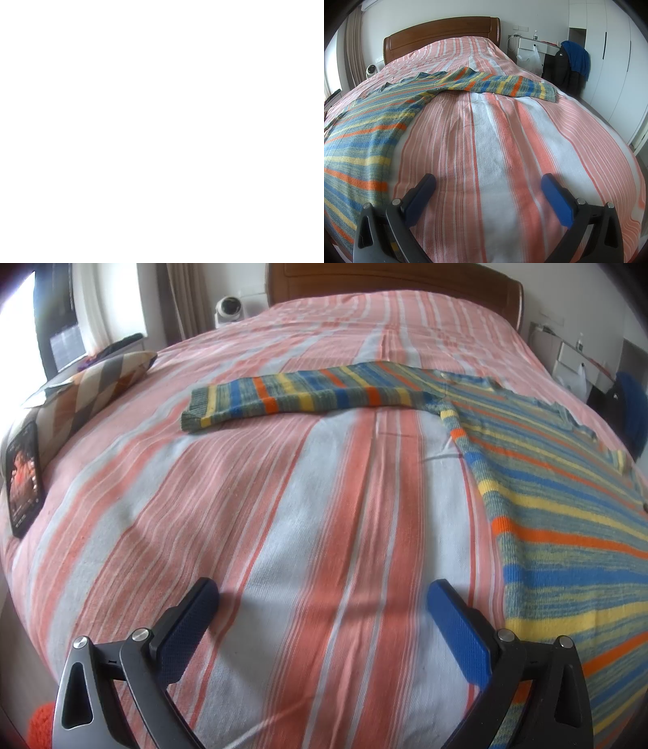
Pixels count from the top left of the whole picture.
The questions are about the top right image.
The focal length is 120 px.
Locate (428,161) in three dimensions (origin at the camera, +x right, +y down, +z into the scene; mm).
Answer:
(-55, 21, 105)

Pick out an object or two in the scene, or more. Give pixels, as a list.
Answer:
- wooden headboard (441, 32)

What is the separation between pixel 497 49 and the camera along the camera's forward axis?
1.147 meters

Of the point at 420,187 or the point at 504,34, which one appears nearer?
the point at 420,187

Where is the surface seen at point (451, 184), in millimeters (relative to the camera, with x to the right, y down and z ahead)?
(-29, 37, 92)

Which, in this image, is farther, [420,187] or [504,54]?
[504,54]

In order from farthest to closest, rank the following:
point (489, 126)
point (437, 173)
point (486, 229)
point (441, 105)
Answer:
1. point (441, 105)
2. point (489, 126)
3. point (437, 173)
4. point (486, 229)

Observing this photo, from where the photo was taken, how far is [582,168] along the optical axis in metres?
0.096

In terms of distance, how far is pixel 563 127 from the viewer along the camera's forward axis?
14.1 centimetres

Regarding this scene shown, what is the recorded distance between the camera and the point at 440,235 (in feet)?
0.203

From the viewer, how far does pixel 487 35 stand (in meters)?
1.295

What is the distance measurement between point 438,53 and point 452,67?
993mm

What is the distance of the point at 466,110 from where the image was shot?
175 mm

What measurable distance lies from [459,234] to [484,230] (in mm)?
17

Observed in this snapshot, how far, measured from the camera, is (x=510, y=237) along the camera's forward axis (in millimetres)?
64

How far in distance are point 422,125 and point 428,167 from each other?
6.9 centimetres

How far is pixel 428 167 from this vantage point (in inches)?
3.96

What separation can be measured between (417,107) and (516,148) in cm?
16.8
